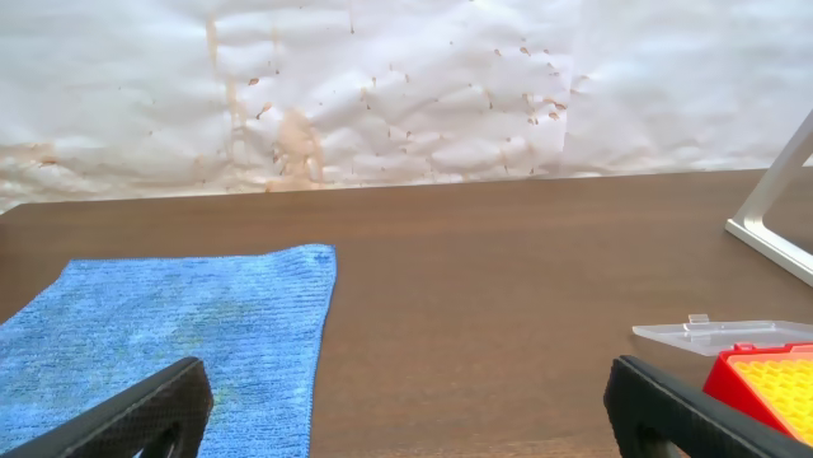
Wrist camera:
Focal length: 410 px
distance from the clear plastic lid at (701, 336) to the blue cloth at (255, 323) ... 14.9 inches
